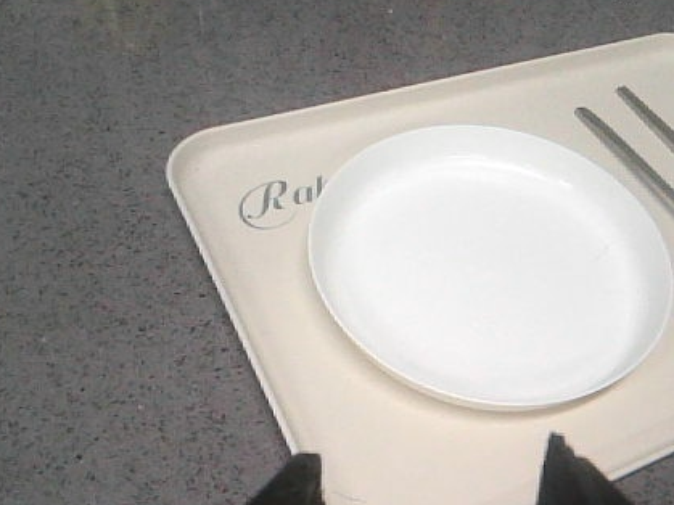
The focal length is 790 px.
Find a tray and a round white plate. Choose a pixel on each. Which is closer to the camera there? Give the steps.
Tray: pixel (428, 476), depth ≈ 33.5 cm
Round white plate: pixel (488, 264), depth ≈ 40.5 cm
Comparison: 33.5 < 40.5
Closer: tray
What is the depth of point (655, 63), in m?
0.53
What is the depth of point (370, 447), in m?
0.34
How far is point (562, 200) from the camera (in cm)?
44.0
